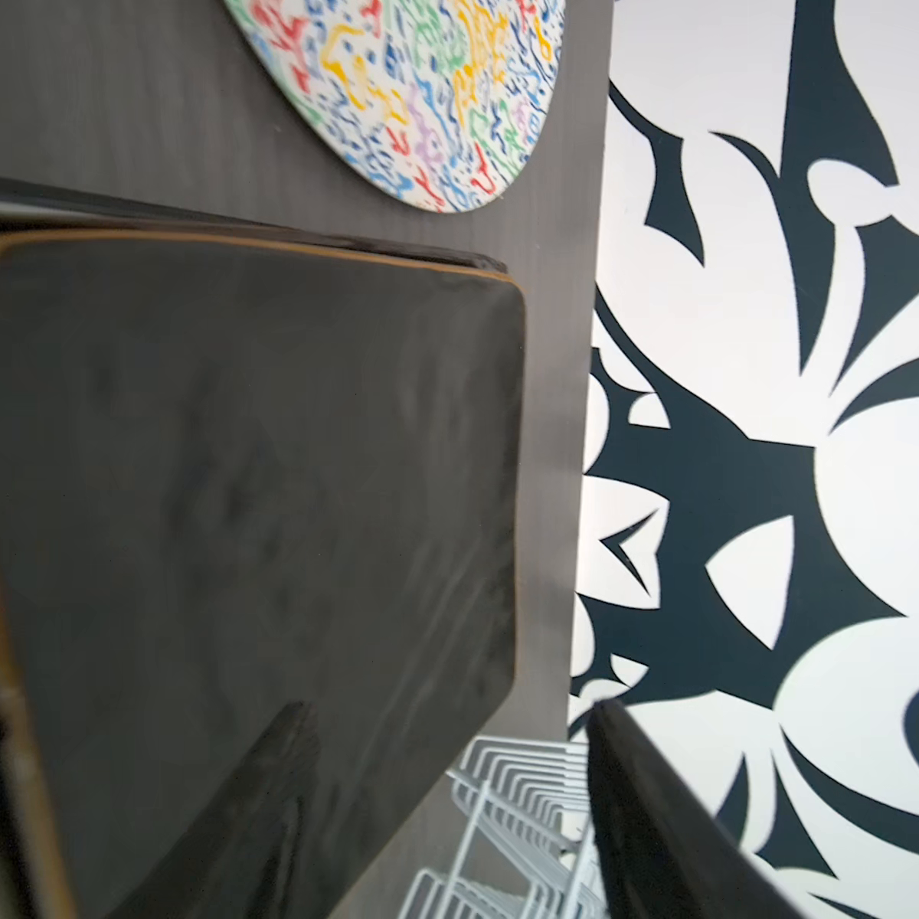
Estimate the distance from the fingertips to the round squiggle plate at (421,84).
9.5 in
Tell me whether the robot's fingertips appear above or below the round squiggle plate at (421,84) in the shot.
below
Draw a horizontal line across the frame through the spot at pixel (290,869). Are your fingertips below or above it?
above
